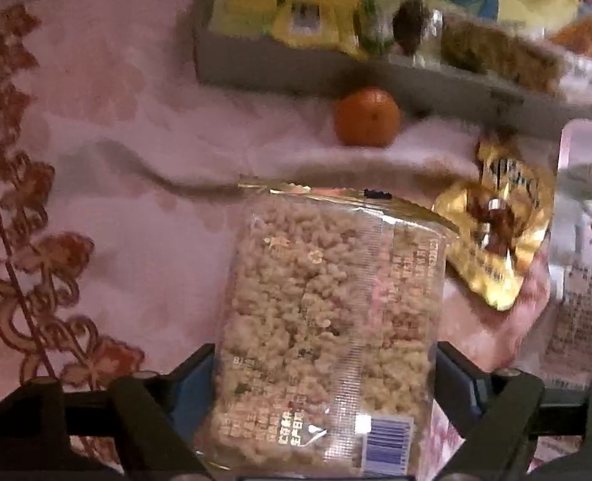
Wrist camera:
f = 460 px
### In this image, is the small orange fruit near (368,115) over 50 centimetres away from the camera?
No

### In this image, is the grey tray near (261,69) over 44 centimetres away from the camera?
No

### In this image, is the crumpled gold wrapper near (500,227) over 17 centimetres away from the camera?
Yes

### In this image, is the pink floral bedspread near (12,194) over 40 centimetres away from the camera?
No

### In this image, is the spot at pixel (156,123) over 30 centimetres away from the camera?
No

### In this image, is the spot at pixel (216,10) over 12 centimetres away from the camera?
Yes

